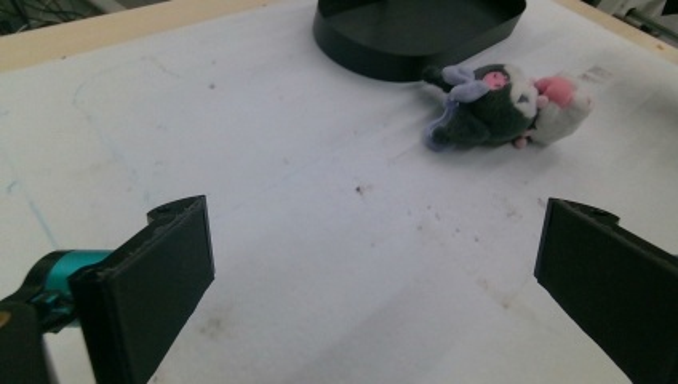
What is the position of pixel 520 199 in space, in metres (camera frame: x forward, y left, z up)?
(0.268, -0.142, -0.006)

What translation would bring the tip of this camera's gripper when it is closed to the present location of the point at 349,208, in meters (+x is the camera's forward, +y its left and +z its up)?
(0.125, 0.003, -0.006)

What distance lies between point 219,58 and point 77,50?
0.388 feet

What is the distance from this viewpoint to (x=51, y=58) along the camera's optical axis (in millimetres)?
284

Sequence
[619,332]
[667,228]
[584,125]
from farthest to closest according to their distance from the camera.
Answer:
1. [584,125]
2. [667,228]
3. [619,332]

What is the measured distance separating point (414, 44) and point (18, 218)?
14.72 inches

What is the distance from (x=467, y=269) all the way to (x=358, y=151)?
0.383ft

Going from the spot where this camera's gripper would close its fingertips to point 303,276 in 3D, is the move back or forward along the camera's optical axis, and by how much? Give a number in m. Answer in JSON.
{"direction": "forward", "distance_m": 0.091}

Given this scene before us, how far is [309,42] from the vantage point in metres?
0.353

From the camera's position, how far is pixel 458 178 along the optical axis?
0.271 m

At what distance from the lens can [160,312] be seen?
7.0 centimetres

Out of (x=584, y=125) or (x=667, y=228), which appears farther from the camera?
(x=584, y=125)

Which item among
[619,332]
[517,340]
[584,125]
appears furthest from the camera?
[584,125]

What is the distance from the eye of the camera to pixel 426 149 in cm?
28.4

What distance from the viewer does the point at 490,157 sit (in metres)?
0.291

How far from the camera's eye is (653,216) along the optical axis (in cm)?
27.9

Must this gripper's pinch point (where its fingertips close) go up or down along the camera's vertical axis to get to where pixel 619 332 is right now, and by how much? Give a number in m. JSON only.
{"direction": "down", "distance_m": 0.023}

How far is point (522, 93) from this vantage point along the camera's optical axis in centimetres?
26.7

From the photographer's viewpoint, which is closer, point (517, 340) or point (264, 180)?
point (517, 340)

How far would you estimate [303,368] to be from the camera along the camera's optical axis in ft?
0.572

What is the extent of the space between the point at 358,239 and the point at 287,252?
0.047m

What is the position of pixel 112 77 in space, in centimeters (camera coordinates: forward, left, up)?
(28.0, 18.3, 9.2)

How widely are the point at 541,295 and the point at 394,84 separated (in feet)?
0.713

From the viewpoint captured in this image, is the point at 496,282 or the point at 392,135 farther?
the point at 392,135

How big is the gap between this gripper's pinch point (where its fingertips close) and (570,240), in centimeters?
5.5

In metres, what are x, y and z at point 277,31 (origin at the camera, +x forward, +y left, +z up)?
(0.358, 0.062, 0.166)

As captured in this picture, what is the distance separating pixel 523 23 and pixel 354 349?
19.23 inches
